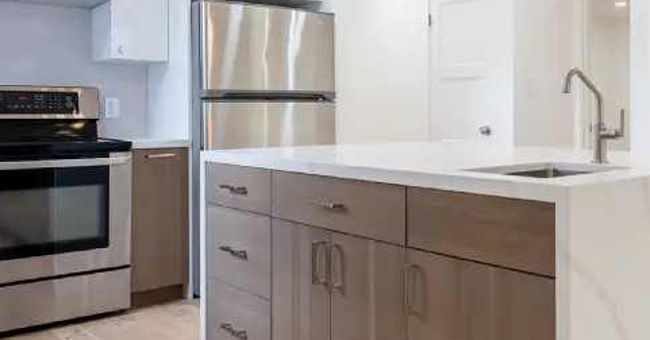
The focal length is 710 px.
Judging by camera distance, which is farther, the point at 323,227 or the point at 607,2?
the point at 607,2

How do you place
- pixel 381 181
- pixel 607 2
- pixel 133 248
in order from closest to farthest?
pixel 381 181 < pixel 133 248 < pixel 607 2

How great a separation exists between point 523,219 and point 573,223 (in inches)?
5.0

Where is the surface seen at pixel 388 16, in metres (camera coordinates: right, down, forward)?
(0.57, -1.35, 6.27)

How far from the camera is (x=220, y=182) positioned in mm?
2903

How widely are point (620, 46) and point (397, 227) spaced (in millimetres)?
6743

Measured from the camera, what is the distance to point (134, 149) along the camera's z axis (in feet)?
13.4

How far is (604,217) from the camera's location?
1478 mm

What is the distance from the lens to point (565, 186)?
1412 mm

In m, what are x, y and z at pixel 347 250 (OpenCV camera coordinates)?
(0.08, 0.23, 2.14)

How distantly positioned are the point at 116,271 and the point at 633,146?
276 cm

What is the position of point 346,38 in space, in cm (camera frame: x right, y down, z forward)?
(17, -88, 486)

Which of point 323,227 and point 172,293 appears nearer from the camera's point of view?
point 323,227

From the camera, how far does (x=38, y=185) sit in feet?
12.6

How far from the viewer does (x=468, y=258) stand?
1684 millimetres

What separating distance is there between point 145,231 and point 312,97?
117cm

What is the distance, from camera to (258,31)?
14.0 feet

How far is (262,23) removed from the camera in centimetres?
427

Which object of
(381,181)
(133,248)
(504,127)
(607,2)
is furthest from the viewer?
(607,2)

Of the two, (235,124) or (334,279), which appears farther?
(235,124)

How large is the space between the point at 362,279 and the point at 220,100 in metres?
2.34

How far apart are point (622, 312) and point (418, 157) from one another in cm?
96

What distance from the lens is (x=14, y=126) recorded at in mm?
4134
